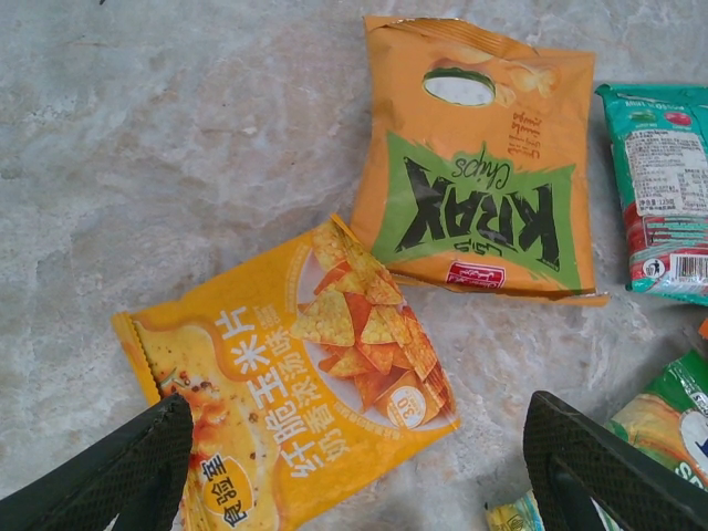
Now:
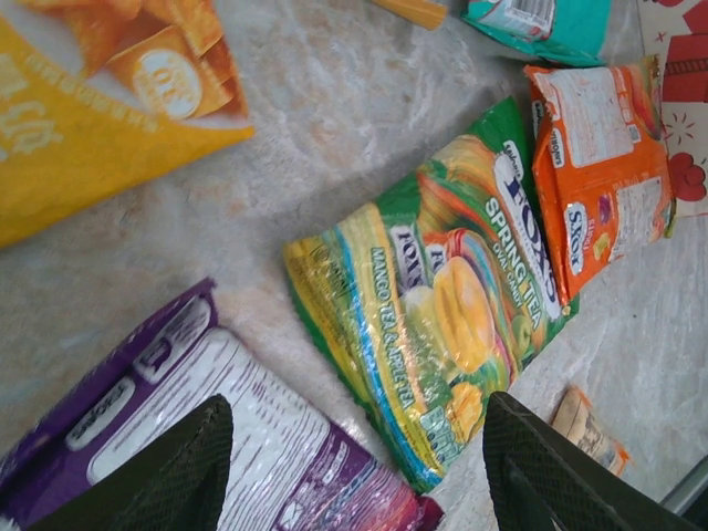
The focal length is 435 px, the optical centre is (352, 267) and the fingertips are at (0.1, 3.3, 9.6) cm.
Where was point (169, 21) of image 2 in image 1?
[407, 367]
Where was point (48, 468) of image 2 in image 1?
out of view
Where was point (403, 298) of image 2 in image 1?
out of view
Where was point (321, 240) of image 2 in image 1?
[515, 509]
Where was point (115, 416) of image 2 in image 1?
out of view
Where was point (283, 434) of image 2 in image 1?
out of view
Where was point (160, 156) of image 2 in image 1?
[401, 452]
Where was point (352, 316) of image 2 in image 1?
out of view
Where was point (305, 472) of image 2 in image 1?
out of view
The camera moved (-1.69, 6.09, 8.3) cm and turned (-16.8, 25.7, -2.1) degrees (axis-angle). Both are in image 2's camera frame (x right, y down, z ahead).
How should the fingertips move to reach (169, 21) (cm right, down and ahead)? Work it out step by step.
Match in image 1: (407, 367)
Lens distortion: small
With the camera's turn undone = (407, 367) rotated by (16.8, -25.7, 2.1) degrees = (205, 235)
Disparity in y = 235 - 21 = 214 px
Pixels from centre = 235 - 267 = -32 px
Depth = (focal length * move down - pixels from centre * move ahead) / disparity = (435 * 6.09 - (-32) * 8.3) / 214 = (2649.15 - (-265.6)) / 214 = 2914.75 / 214 = 13.6 cm
Right of the camera = (x - centre x) * depth / focal length = (169 - 352) * 13.6 / 435 = -5.7 cm
Down from the camera = (y - centre y) * depth / focal length = (21 - 267) * 13.6 / 435 = -7.7 cm
Offset = (right, down, depth) - fingertips = (-5.7, -7.7, 13.6) - (0.1, 3.3, 9.6) = (-5.8, -11.0, 4.0) cm
Between the fingers? no
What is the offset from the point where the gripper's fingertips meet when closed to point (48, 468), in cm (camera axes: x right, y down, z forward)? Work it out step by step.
Match in image 1: out of view, so can't triangulate
Depth by eye ~ 11.5 cm
Right of the camera ~ -8.2 cm
Down from the camera ~ 5.4 cm
Offset = (right, down, depth) - fingertips = (-8.2, 5.4, 11.5) - (0.1, 3.3, 9.6) = (-8.3, 2.1, 1.9) cm
Between the fingers? no
